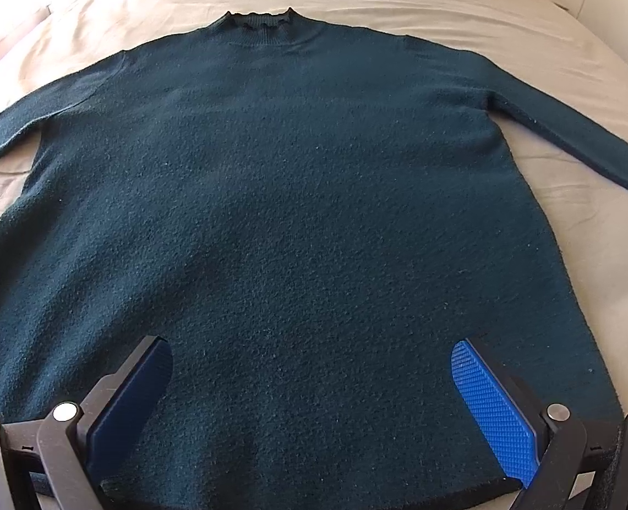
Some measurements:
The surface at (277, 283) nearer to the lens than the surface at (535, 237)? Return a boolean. True
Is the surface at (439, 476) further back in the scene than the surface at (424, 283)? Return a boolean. False
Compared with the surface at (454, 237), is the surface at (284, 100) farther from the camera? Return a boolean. True
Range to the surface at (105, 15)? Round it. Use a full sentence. The range from the camera to the surface at (105, 15) is 22 inches.
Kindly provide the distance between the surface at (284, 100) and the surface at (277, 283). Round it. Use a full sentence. The 3D distance between the surface at (284, 100) and the surface at (277, 283) comes to 8 inches.
